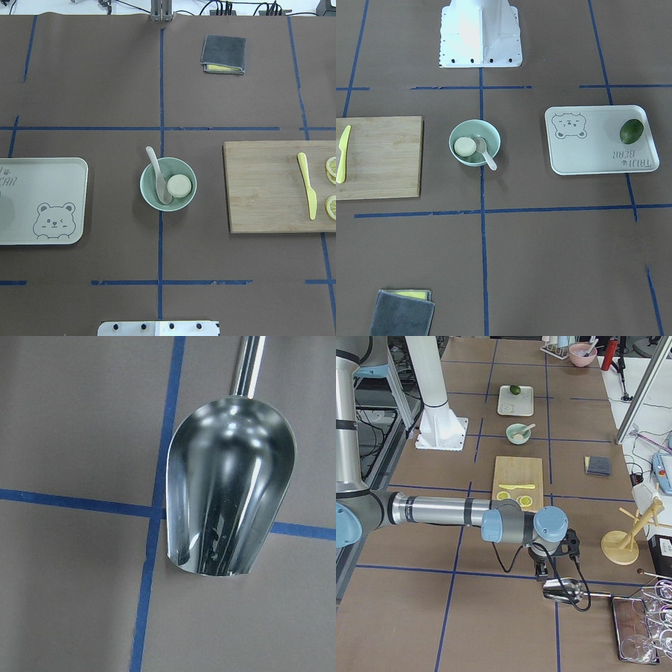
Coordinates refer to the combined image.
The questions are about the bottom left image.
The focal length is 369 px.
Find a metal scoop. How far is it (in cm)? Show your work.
Pixel: (229, 489)
Edges: (226, 575), (234, 372)
Apparent span = √((234 - 226)² + (575 - 372)²) = 203 px
Real span ≈ 17.8 cm
Distance from the camera = focal length × real span / apparent span = 369 × 17.8 / 203 = 32.4 cm
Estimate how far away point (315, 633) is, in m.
0.320
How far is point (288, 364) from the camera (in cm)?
31.9
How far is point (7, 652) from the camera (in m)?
0.350
